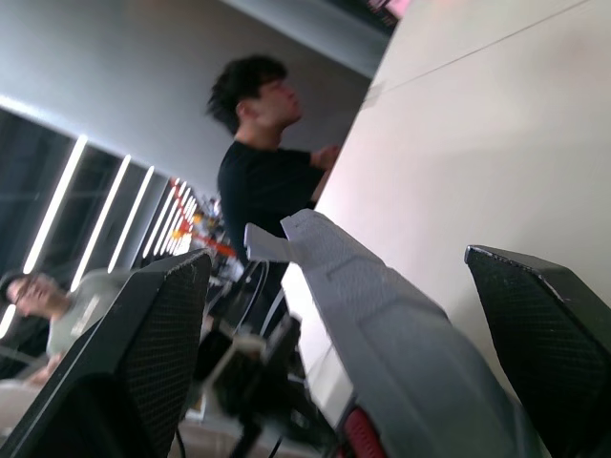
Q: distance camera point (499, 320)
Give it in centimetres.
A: 8.6
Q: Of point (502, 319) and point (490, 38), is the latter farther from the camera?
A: Yep.
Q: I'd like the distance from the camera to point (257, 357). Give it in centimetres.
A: 29.5
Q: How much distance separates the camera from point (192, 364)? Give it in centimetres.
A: 8.7
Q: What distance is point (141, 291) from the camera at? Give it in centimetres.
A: 6.8
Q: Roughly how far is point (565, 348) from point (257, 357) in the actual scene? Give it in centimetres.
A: 25.9
